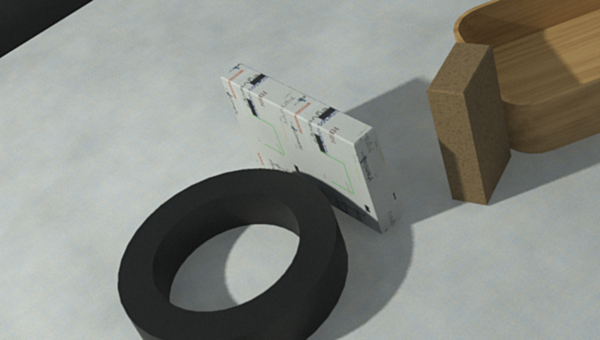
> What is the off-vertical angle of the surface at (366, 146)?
0 degrees
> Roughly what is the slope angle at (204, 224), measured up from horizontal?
90 degrees
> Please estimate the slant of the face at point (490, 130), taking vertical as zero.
0 degrees
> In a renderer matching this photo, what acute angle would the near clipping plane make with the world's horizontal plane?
49 degrees
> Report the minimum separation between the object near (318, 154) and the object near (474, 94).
27 millimetres
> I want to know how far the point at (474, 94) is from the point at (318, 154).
84 millimetres
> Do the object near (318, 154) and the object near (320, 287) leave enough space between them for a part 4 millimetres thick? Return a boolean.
true
